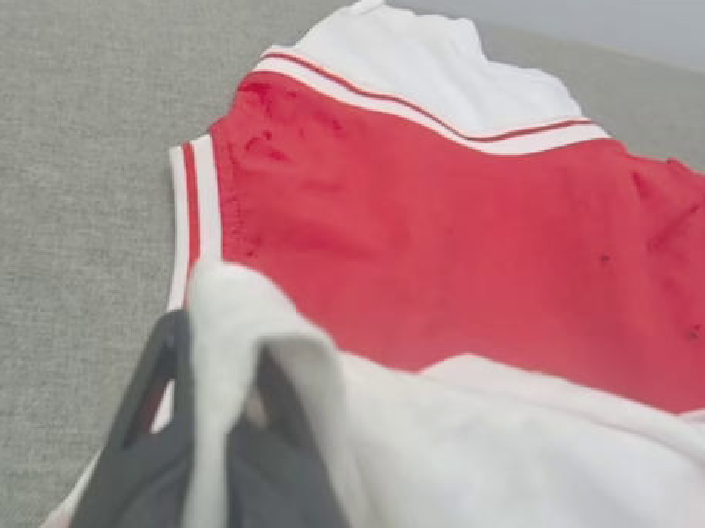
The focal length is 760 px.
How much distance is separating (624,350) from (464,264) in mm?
62

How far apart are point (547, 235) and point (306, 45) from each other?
0.473ft

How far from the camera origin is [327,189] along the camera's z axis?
278 millimetres

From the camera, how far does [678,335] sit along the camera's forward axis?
0.974 ft

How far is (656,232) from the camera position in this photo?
31.8 centimetres

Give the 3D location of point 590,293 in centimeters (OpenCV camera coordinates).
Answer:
(8.5, 1.1, 28.7)

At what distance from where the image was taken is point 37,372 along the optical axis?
0.20 metres

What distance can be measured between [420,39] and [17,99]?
199 millimetres

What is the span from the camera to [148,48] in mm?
326

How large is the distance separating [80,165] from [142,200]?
27 mm

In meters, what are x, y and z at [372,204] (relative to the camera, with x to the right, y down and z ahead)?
(0.007, -0.022, 0.281)

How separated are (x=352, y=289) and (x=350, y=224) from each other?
26 mm

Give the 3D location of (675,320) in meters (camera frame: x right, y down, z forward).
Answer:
(0.120, 0.021, 0.302)

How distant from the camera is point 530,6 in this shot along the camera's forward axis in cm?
64.1

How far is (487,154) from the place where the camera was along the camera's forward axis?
1.063 feet

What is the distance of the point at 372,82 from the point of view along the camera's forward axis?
1.113 feet

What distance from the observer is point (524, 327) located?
26.9 centimetres
